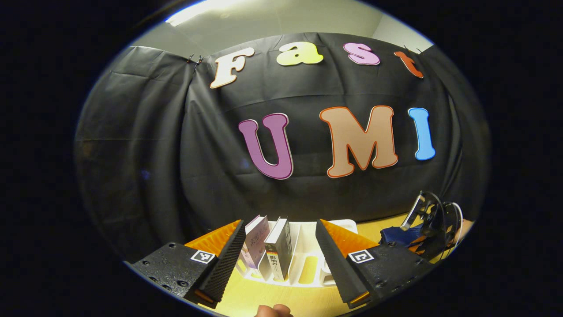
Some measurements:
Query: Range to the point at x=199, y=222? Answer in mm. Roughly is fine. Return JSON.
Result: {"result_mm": 614}
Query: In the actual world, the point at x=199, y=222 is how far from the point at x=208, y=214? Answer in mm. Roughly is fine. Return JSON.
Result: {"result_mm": 88}
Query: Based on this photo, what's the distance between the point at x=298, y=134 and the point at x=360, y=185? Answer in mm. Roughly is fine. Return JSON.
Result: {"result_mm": 369}
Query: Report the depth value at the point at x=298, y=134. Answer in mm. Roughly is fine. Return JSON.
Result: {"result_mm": 585}
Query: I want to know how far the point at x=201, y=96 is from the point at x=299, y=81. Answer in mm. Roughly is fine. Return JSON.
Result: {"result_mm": 570}
